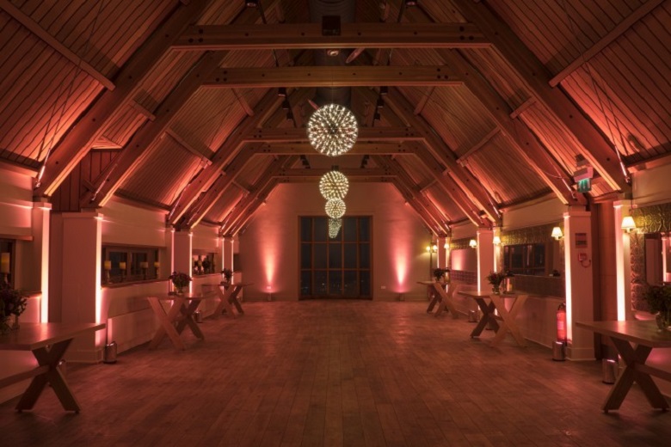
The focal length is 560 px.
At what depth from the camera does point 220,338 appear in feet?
32.3

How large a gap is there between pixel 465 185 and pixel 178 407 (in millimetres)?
7272

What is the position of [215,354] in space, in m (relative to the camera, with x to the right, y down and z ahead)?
(-1.75, 1.91, 8.20)

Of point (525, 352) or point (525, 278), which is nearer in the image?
point (525, 352)

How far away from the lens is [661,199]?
589 cm

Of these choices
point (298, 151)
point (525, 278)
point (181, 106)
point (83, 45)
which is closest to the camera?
point (83, 45)

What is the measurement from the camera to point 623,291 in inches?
263

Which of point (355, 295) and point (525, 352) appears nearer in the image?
point (525, 352)

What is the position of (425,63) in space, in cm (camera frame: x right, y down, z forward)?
(143, -255, 895)

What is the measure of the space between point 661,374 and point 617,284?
2.50 meters

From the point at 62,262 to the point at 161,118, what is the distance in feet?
7.82

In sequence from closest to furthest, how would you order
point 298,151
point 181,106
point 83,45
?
point 83,45 < point 181,106 < point 298,151

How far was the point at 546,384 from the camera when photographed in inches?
245

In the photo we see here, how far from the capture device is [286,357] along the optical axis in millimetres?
7961

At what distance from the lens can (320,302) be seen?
677 inches

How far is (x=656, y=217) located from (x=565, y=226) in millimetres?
1967

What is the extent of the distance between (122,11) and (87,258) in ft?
11.4

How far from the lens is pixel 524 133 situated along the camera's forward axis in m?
7.76

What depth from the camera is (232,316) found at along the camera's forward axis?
13.2 meters

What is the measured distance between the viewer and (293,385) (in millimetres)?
6238

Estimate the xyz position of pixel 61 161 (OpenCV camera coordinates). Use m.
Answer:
(-3.27, -0.74, 6.72)

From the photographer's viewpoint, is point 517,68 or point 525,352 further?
point 525,352

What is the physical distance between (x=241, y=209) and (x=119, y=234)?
22.7ft
